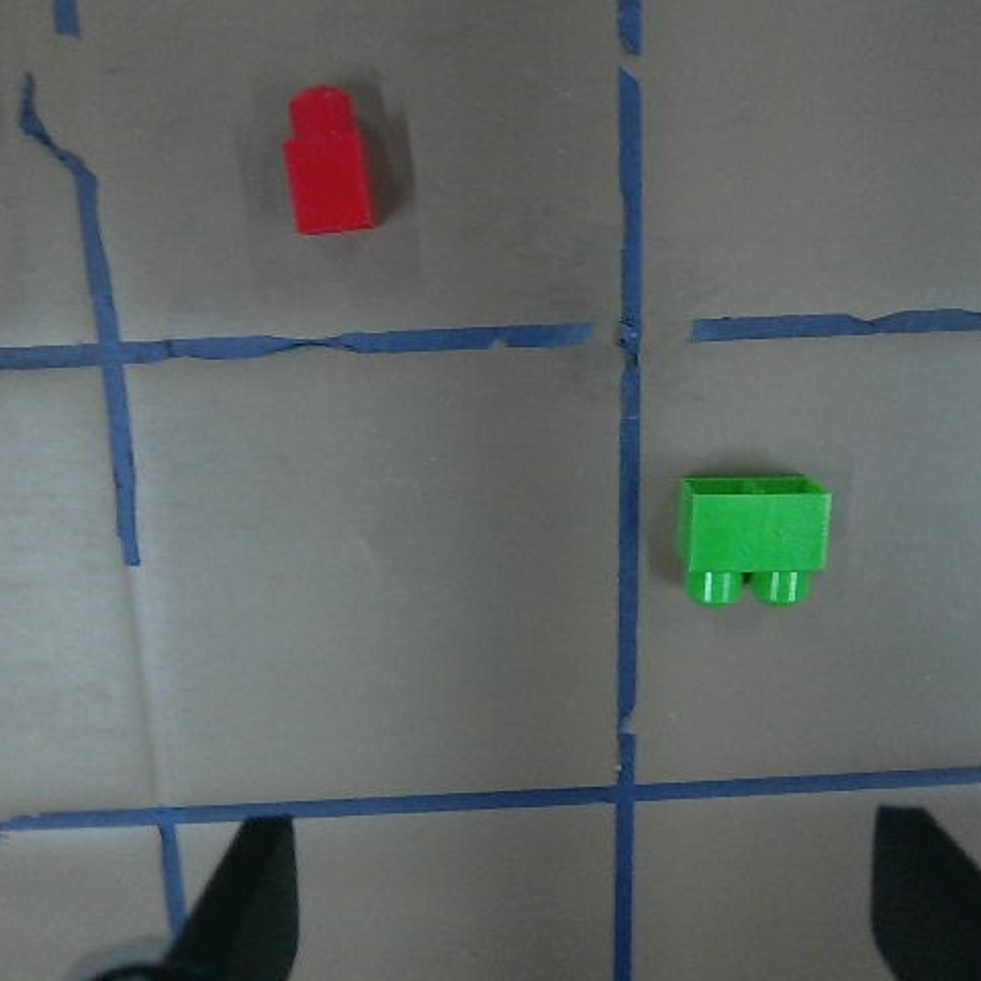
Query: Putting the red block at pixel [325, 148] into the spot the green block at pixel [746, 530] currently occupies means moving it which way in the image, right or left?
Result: right
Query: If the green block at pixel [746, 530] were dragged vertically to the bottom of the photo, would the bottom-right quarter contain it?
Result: yes
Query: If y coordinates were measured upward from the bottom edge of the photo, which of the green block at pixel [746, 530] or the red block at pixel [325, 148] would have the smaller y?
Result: the green block
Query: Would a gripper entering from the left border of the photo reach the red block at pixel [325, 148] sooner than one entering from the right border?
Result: yes
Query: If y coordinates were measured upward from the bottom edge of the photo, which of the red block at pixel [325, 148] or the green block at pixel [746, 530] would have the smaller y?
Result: the green block
